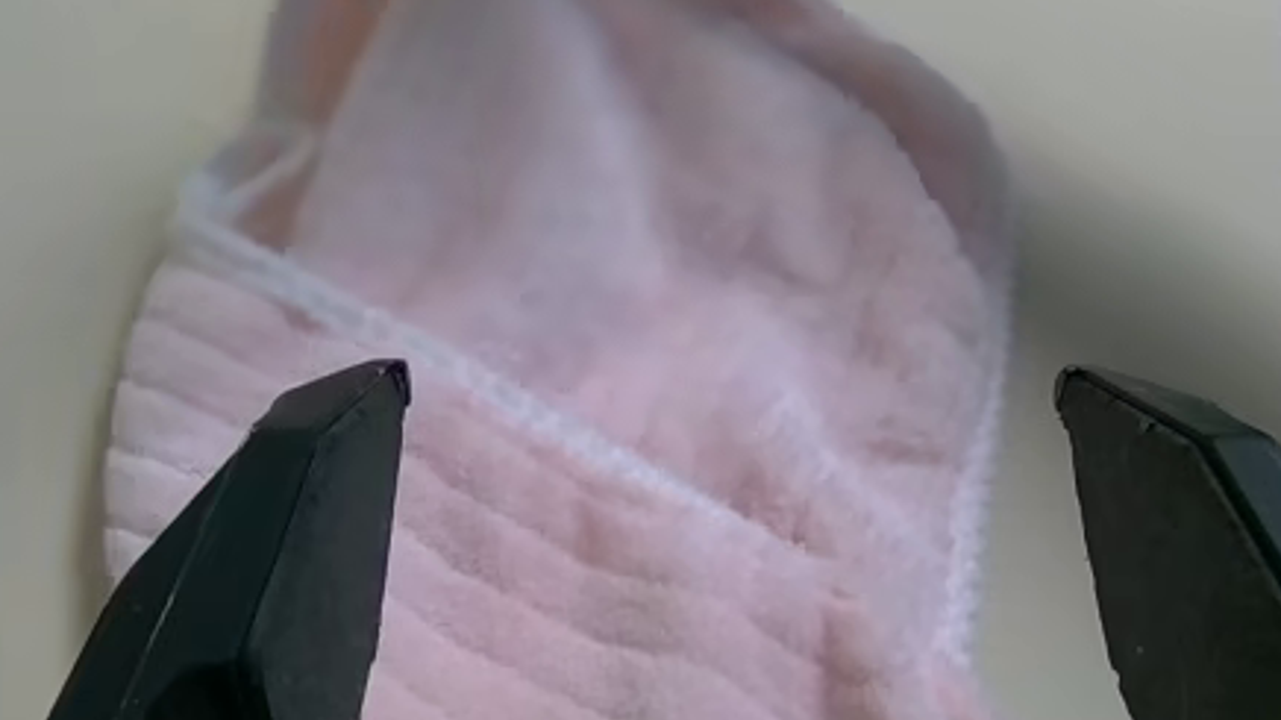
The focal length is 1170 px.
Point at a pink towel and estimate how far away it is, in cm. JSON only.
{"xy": [671, 230], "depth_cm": 29.3}
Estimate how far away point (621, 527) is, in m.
0.229
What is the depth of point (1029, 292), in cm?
30.6
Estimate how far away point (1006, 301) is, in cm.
30.2
